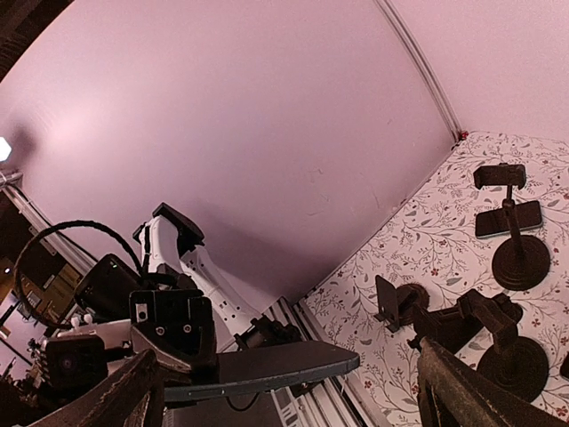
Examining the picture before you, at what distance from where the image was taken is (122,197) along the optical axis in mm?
635

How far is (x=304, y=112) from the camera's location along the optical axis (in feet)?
2.317

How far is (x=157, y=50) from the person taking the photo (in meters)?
0.571

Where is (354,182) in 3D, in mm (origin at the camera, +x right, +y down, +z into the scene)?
(183, -78, 794)

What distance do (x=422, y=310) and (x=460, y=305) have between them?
15.2 cm

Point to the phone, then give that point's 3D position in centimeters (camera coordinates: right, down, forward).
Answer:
(267, 369), at (-1.1, 9.1, 15.9)

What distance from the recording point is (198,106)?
0.634 metres

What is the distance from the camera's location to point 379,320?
54.3cm

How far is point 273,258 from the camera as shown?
785 mm

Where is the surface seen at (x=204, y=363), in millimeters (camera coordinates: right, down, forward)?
(-47, 88, 157)

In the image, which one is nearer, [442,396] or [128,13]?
[442,396]

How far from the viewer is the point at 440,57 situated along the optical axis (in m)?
0.677

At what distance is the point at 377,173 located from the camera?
806 millimetres

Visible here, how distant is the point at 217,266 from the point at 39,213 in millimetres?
482

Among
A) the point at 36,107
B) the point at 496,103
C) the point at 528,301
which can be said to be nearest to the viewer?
the point at 528,301

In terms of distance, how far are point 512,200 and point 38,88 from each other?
3.126ft

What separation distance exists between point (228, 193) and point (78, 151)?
1.240 ft

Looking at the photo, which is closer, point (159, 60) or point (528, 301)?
point (528, 301)
